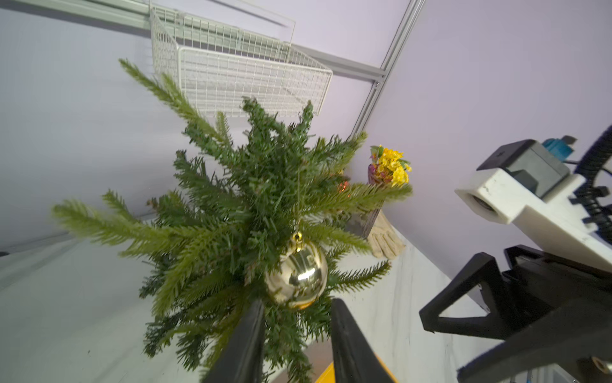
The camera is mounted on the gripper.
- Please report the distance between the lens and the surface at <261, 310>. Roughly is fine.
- 9 cm.
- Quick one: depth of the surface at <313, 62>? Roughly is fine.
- 42 cm.
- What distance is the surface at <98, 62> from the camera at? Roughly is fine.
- 33 cm.
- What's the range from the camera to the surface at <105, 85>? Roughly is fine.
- 35 cm.
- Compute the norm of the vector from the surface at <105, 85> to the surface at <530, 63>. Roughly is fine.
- 89 cm.
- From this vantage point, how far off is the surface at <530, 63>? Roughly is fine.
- 51 cm.
